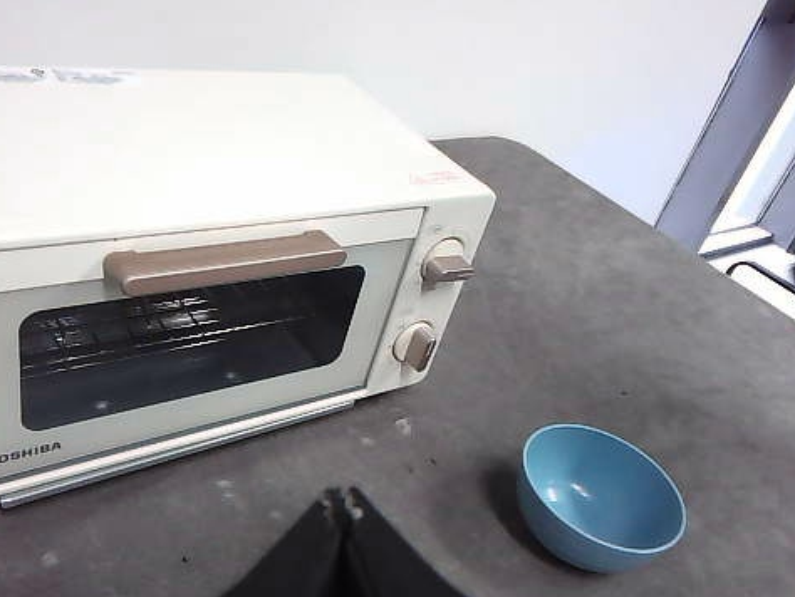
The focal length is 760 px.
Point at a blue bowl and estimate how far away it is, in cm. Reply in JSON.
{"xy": [599, 502], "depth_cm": 59.6}
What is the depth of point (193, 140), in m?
0.489
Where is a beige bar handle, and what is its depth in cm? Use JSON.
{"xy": [188, 267], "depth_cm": 39.5}
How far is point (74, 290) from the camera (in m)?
0.393
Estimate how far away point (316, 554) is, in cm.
10.2
